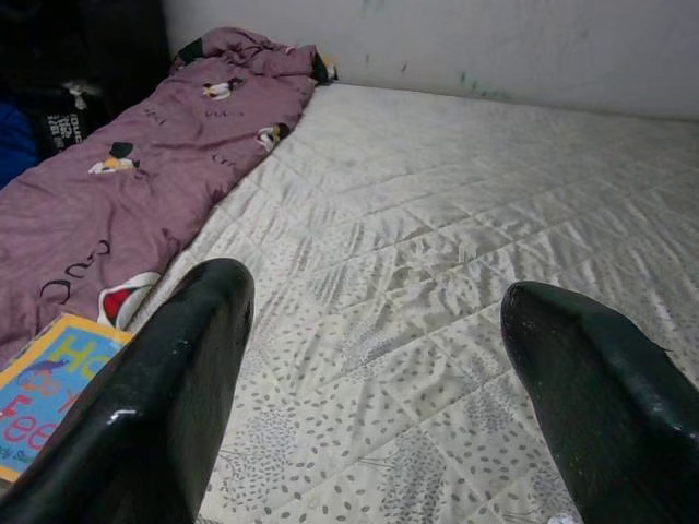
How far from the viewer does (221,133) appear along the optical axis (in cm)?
100.2

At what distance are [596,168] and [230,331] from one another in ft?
3.736

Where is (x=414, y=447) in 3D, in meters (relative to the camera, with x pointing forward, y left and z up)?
(0.465, -0.068, -0.194)

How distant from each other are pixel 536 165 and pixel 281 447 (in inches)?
34.00

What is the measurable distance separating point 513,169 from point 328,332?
646 mm

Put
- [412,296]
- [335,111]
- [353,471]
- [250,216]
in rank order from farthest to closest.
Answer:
[335,111] > [250,216] > [412,296] > [353,471]

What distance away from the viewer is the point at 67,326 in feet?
1.813

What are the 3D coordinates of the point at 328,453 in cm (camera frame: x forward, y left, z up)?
(45.7, 2.2, -19.7)

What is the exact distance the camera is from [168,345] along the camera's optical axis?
0.065m

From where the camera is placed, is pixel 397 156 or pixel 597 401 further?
pixel 397 156

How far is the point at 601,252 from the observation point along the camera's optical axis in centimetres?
76.1

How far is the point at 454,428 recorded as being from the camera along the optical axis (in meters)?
0.485

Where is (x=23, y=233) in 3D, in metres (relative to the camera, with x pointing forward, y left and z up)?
(0.708, 0.520, 0.047)

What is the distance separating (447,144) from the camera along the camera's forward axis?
1090 millimetres

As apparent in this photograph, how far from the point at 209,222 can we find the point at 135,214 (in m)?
0.118

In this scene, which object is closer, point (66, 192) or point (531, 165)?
point (66, 192)

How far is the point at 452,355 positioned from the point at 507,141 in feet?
2.484

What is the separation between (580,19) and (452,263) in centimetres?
97.5

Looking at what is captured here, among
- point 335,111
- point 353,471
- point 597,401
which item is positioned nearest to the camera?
point 597,401

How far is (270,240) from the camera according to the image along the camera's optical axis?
2.449 ft

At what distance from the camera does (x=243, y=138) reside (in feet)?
3.278

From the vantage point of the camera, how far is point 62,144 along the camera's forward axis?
52.81 inches
